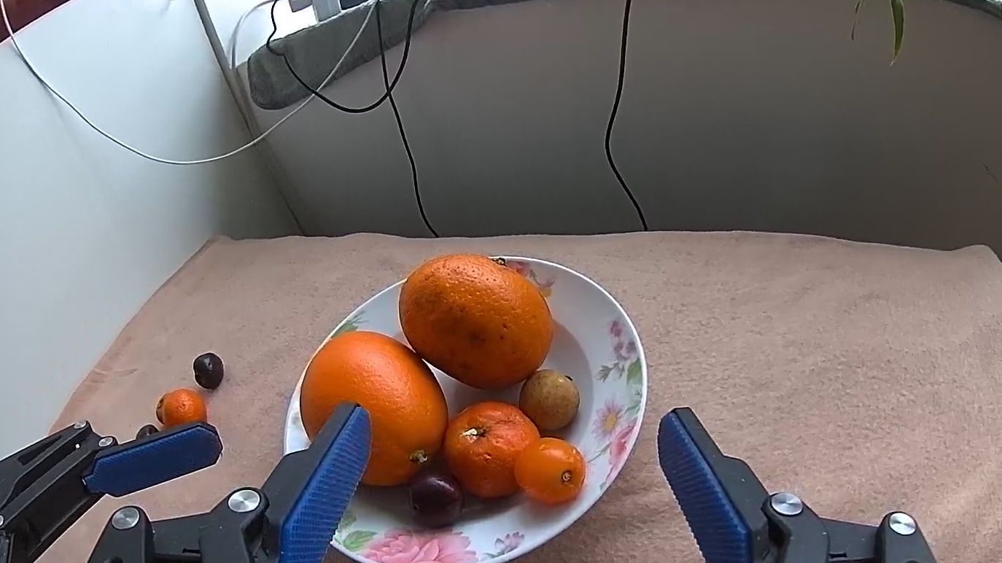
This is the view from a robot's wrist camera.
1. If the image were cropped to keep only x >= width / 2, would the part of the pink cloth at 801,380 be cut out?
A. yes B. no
B.
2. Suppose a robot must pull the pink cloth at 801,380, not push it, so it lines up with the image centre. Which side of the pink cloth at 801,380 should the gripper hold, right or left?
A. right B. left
B.
